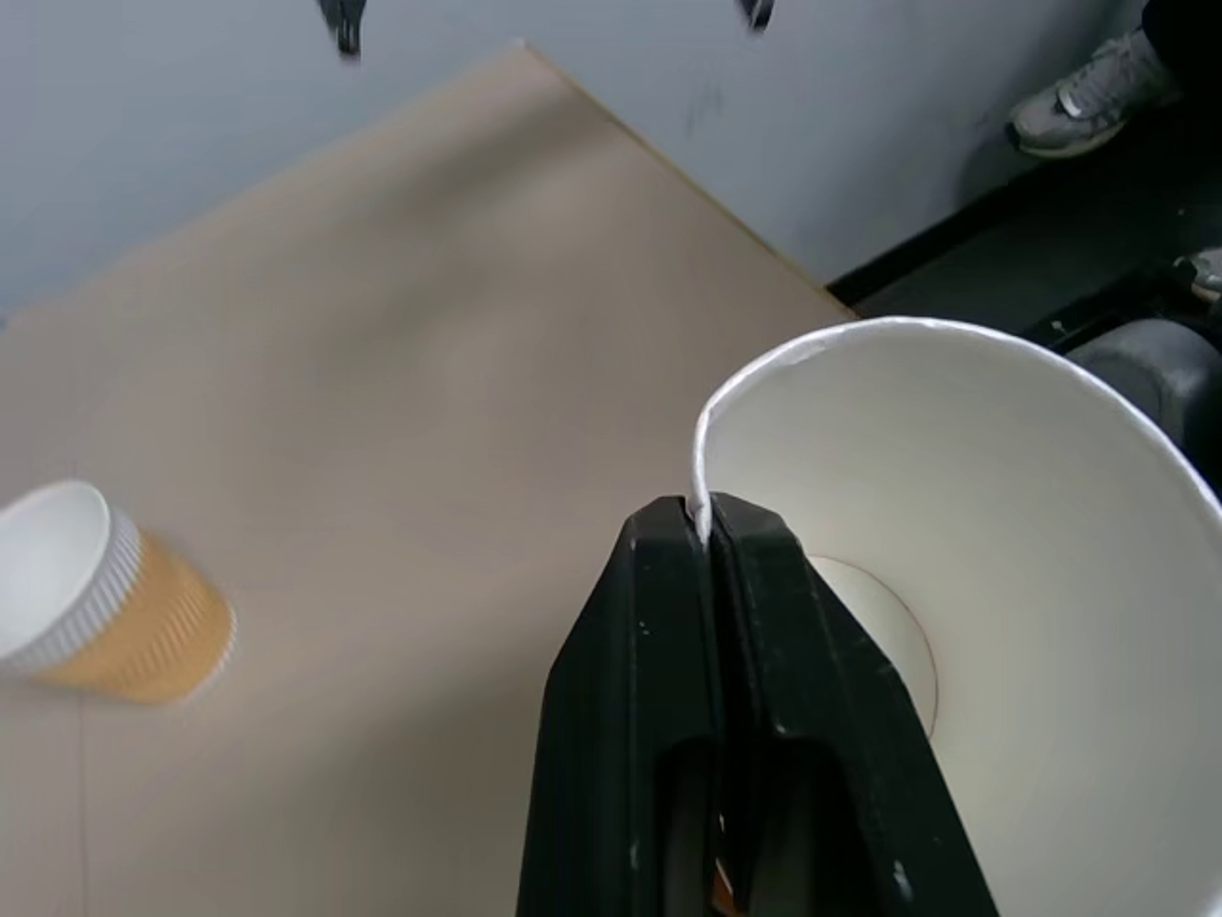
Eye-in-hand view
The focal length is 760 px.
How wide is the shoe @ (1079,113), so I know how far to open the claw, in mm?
The shoe @ (1079,113): about 99mm.
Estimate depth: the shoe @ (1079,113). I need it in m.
The depth is 0.952m.
